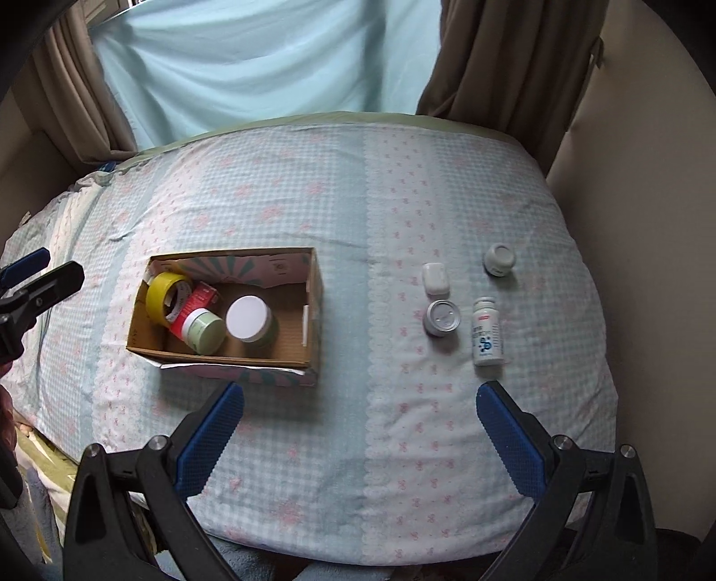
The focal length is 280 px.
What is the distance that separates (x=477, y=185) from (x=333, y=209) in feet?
1.105

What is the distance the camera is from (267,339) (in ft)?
1.344

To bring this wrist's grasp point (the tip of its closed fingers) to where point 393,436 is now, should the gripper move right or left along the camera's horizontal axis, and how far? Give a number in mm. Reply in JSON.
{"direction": "right", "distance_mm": 52}

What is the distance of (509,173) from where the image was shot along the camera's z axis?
0.565 metres

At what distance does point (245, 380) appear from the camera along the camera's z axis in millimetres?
393

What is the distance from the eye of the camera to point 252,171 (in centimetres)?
57.7

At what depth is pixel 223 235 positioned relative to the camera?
0.507m

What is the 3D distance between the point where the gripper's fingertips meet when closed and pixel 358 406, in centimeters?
28.2

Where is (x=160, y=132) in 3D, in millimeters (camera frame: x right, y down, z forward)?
(-897, -795, 807)

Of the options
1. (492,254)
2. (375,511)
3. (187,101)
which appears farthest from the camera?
(187,101)

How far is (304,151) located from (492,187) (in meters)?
0.465

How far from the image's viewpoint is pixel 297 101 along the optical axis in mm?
798

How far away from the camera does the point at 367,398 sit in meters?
0.393

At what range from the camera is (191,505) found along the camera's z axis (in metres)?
0.305

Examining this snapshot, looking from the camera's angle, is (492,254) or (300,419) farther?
(492,254)

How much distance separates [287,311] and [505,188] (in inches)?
22.14

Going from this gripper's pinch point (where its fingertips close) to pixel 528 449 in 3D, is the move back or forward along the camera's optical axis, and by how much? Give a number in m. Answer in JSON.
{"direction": "back", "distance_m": 0.065}

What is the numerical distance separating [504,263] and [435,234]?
0.143 metres

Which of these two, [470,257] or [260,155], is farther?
[260,155]

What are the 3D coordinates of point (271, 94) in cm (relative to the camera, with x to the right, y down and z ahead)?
(-32.0, -79.2, 75.9)

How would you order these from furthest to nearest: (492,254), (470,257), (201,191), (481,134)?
(481,134)
(201,191)
(470,257)
(492,254)

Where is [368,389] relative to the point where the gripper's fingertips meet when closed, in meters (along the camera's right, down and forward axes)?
(0.016, 0.088, 0.270)

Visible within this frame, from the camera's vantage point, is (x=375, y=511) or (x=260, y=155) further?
(x=260, y=155)

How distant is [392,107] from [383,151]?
45.7cm

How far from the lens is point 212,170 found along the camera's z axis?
59.0cm

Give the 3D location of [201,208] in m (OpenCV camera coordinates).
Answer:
(-0.367, -0.232, 0.540)

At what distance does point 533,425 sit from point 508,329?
16.09 inches
